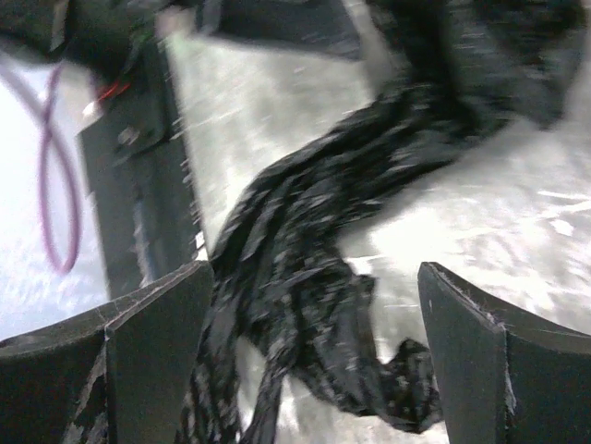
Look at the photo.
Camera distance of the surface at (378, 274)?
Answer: 269 mm
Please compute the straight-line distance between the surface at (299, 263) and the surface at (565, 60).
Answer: 175 mm
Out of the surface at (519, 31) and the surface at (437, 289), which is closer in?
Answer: the surface at (437, 289)
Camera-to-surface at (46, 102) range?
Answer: 441 mm
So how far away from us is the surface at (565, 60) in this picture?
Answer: 147 mm
